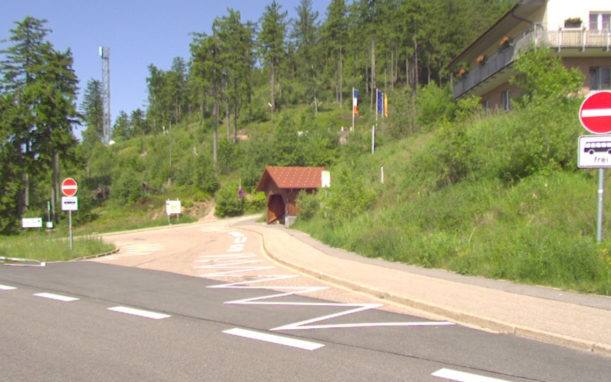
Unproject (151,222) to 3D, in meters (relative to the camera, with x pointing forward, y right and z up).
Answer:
(53.19, -15.34, -3.05)

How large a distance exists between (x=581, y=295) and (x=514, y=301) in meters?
1.06

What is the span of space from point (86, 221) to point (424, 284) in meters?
47.6

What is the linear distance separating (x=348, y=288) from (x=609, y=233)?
5.43 metres

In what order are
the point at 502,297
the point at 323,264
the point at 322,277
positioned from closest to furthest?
the point at 502,297 < the point at 322,277 < the point at 323,264

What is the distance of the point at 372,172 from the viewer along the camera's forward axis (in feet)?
115

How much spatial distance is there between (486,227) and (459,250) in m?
2.05

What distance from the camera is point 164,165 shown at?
72346 mm

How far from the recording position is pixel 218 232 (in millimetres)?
39681

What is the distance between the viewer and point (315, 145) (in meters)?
64.5

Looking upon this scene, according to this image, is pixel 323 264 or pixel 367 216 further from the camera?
pixel 367 216

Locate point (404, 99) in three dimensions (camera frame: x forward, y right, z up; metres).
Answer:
(49.41, 9.03, 8.14)

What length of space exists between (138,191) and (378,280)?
4943 centimetres

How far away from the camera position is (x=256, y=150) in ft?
195

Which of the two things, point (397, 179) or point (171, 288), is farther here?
point (397, 179)

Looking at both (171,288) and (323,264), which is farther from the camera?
(323,264)

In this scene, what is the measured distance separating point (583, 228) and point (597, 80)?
62.1 ft

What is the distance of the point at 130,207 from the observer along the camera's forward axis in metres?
54.7

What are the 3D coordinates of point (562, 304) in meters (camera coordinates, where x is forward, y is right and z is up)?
(7.38, 3.54, -1.53)

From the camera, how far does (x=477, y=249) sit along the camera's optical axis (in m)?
11.8

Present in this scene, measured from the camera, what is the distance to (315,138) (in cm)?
6473

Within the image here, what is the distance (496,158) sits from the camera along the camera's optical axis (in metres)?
18.5

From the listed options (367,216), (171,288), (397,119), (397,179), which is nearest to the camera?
(171,288)
